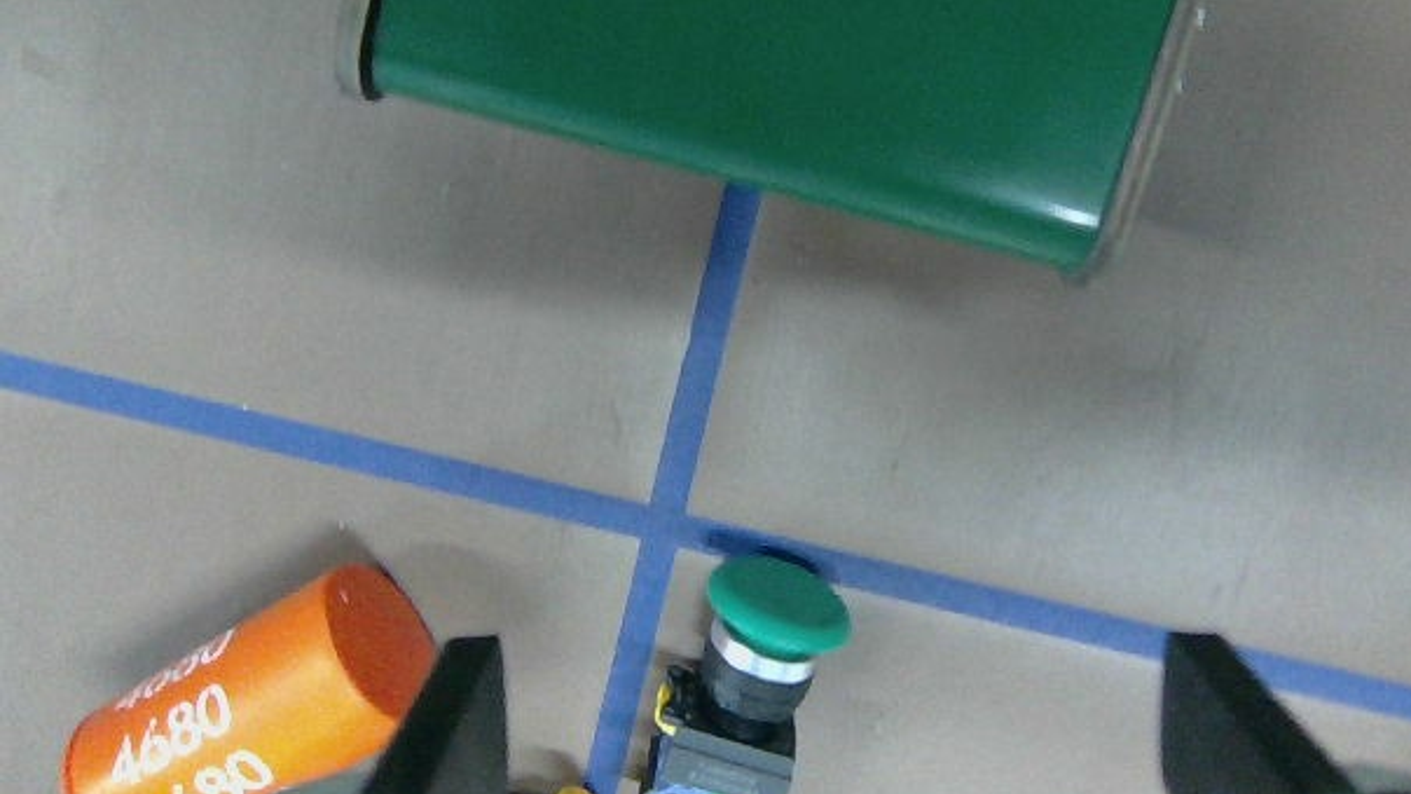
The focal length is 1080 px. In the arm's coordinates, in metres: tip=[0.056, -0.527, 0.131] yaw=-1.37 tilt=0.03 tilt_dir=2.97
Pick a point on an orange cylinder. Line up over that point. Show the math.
Orange cylinder: at (298, 692)
Where the gripper would land: (806, 409)
Gap right in the image ≈ -0.123 m
Gap up in the image ≈ -0.056 m
Image right, in the arm's axes = (cos(yaw), sin(yaw)) = (cos(-1.37), sin(-1.37)) = (0.199, -0.980)
Image up, in the arm's axes = (-sin(yaw), cos(yaw)) = (0.980, 0.199)
Move = gap right × image right + gap up × image up = -0.123 × (0.199, -0.980) + (-0.056) × (0.980, 0.199) = (-0.079, 0.109) m
Target = tip + move = (0.056, -0.527) + (-0.079, 0.109) = (-0.023, -0.418) m
Length of the move = √((-0.079)² + 0.109²) = 0.135 m
Lined up to begin with (within 0.02 m)? 0.135 ≥ 0.02, so no
